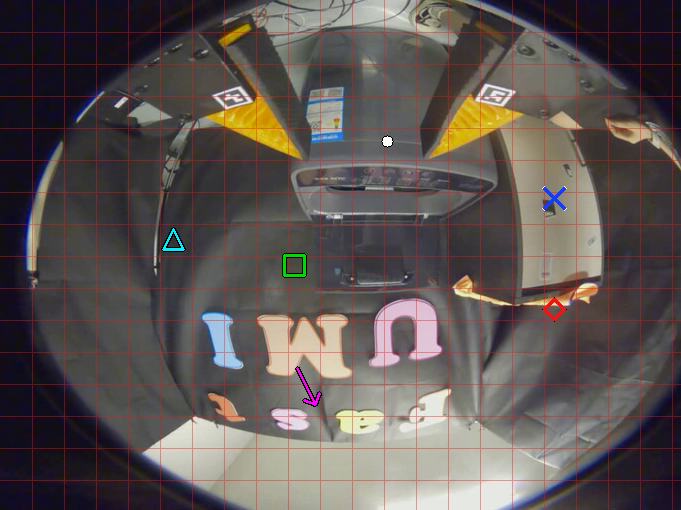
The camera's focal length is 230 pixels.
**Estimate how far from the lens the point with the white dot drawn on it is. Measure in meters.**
0.296 meters

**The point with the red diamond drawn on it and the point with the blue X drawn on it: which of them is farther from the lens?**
the point with the red diamond drawn on it

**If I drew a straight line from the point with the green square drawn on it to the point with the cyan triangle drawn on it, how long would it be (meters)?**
0.564 meters

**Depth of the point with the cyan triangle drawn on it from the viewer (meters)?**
0.798 meters

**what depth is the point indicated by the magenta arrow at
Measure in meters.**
0.791 meters

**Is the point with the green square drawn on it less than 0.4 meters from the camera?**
no

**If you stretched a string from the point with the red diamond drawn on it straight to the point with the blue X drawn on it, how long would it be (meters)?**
0.503 meters

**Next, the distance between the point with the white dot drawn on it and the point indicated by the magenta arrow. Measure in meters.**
1.066 meters

